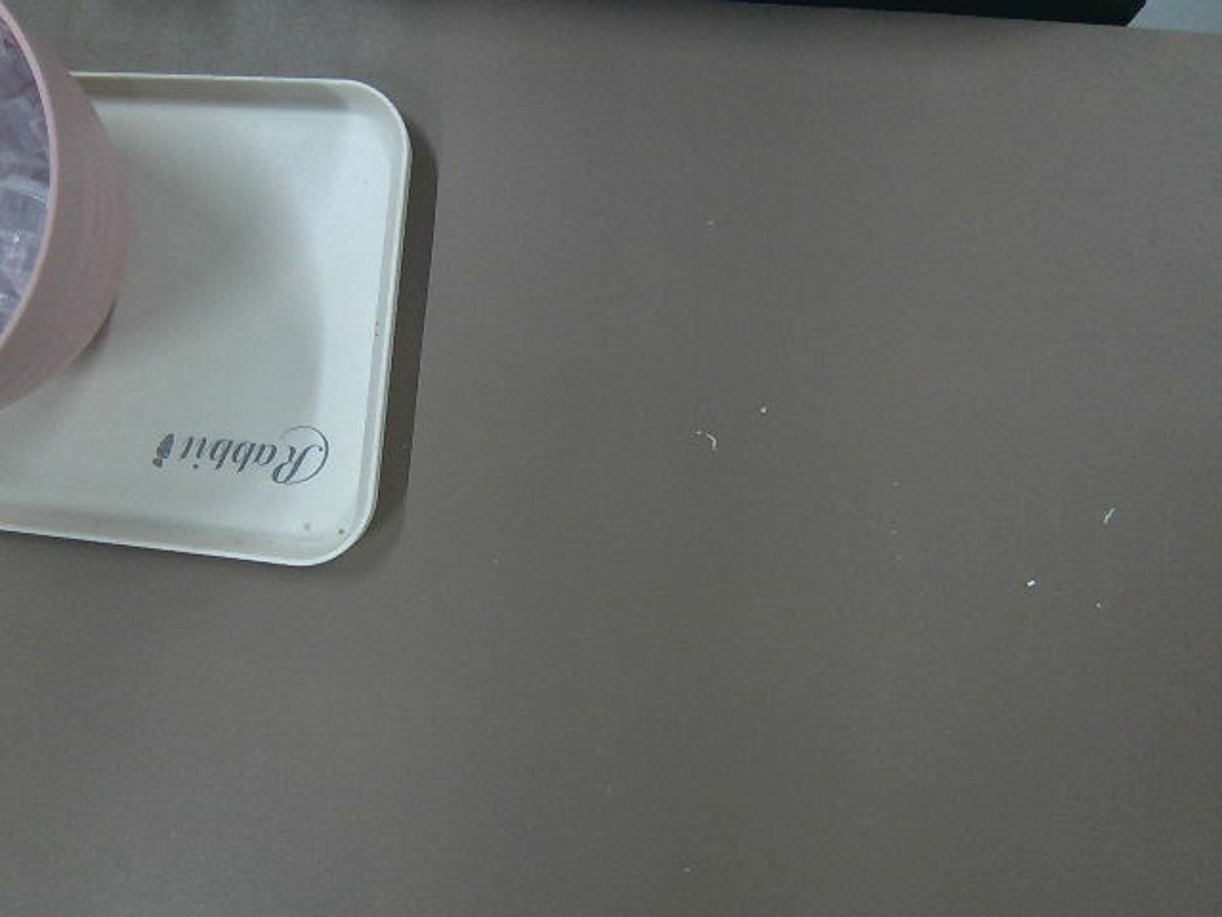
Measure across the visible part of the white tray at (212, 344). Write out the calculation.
Physical span ≈ 22.7 cm
Edge pixels: (179, 550), (228, 77)
Span in the image = √((228 − 179)² + (550 − 77)²) = 476 px
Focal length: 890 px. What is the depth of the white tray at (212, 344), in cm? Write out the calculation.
Distance from the camera = focal length × physical span / span in the image = 890 × 22.7 / 476 = 42.4 cm
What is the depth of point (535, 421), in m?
0.405
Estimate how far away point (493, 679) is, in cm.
40.3
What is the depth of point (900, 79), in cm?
38.6
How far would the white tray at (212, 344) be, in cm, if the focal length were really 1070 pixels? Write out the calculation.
Distance from the camera = focal length × physical span / span in the image = 1070 × 22.7 / 476 = 51.0 cm
